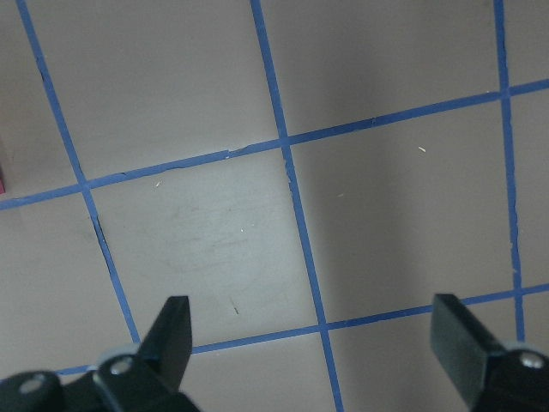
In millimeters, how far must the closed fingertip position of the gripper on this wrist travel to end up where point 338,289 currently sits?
344

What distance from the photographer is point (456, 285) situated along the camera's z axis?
48.6 cm

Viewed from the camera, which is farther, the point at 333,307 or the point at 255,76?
the point at 333,307

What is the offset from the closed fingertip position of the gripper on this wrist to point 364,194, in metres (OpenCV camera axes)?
(0.083, -0.050, 0.300)

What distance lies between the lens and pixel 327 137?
444 millimetres

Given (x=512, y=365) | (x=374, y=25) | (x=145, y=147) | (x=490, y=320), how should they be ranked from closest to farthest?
(x=512, y=365) < (x=374, y=25) < (x=145, y=147) < (x=490, y=320)

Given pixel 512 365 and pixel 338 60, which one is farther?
pixel 338 60

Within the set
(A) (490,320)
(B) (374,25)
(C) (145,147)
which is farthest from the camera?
(A) (490,320)

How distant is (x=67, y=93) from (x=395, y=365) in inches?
20.10

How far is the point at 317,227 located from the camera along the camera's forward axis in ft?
1.549

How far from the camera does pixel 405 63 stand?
422 mm

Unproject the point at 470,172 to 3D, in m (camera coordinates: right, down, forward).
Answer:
(0.212, -0.036, 0.450)

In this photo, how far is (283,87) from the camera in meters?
0.432

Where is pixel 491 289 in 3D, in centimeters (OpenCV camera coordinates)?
(25.4, 10.3, 48.6)

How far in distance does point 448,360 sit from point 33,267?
0.515m

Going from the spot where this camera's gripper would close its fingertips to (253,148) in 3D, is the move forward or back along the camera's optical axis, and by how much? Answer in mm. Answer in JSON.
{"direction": "forward", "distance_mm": 290}

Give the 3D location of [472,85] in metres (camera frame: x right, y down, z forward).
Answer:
(0.203, -0.127, 0.425)

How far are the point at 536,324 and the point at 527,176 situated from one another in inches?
7.51

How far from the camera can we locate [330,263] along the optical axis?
48.3 cm

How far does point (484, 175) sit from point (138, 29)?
1.339 ft

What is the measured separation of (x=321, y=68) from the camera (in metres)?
0.425

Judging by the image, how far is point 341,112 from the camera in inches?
17.19

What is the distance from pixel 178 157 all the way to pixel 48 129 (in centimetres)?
15.0

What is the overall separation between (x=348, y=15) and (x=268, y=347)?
1.316ft

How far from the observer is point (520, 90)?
425mm

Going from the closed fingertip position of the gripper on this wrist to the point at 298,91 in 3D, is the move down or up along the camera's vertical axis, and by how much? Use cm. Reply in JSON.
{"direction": "up", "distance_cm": 16.0}

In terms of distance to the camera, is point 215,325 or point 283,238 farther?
point 215,325
